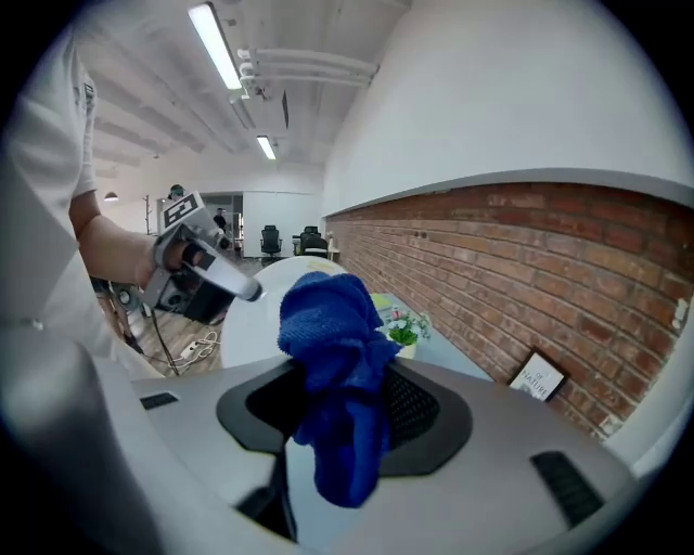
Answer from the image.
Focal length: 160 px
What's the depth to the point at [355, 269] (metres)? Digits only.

2.09

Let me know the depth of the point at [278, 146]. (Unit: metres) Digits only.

3.06

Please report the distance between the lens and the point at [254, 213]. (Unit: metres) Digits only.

4.44

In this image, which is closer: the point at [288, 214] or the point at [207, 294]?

point at [207, 294]

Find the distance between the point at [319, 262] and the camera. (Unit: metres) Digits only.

0.18

